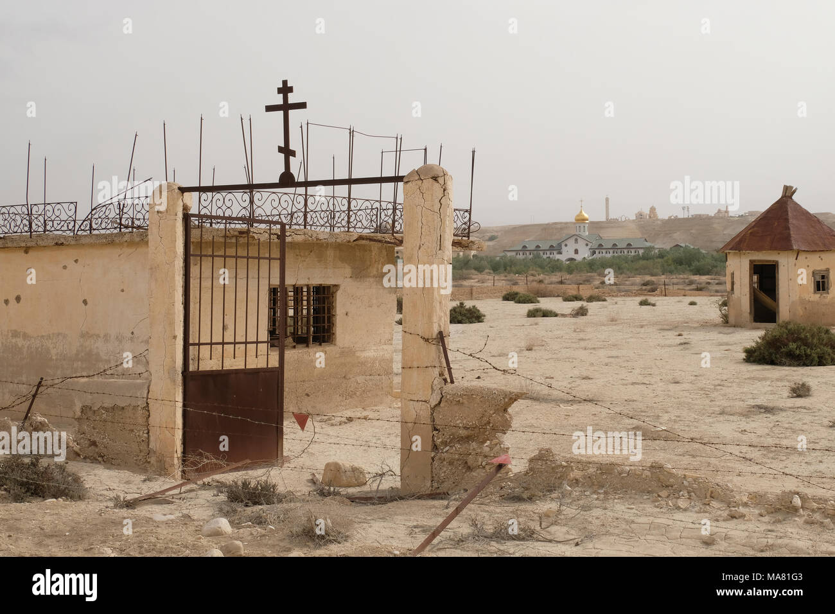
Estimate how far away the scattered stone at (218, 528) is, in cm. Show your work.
Edge pixels: (201, 532), (232, 528)
True size ~ 27.0 cm
Apparent size = sqrt((232 - 201)**2 + (532 - 528)**2) = 31 px
Focal length ~ 710 px
Distance = focal length * true size / apparent size = 710 * 27.0 / 31 = 618.4 cm
